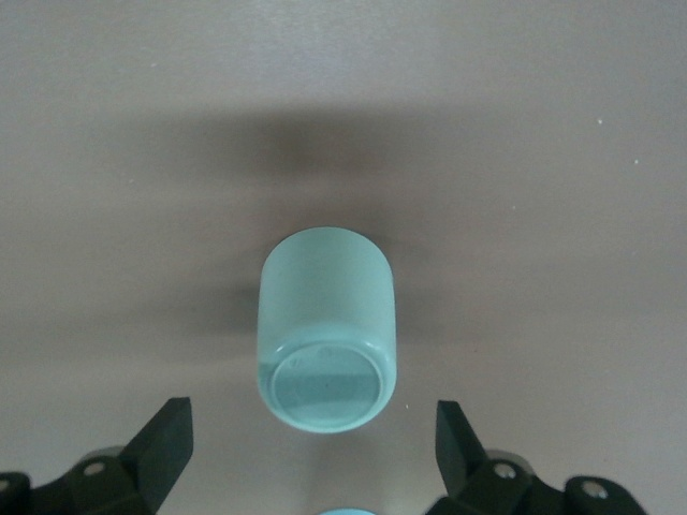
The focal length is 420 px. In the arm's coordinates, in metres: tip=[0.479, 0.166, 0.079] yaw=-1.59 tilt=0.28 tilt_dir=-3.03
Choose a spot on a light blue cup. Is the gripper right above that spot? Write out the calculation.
Light blue cup: pixel (325, 311)
Spot straight below the gripper: (318, 404)
Gap right in the picture ≈ 0.004 m
Gap up in the picture ≈ 0.035 m
Picture right, in the arm's axes = (cos(yaw), sin(yaw)) = (cos(-1.59), sin(-1.59)) = (-0.019, -1.000)
Picture up, in the arm's axes = (-sin(yaw), cos(yaw)) = (1.000, -0.019)
Move = gap right × picture right + gap up × picture up = 0.004 × (-0.019, -1.000) + 0.035 × (1.000, -0.019) = (0.035, -0.005) m
New position = tip + move = (0.479, 0.166) + (0.035, -0.005) = (0.514, 0.161) m
Length of the move = √(0.035² + (-0.005)²) = 0.035 m
Lined up (within 0.02 m)? 0.035 ≥ 0.02, so no
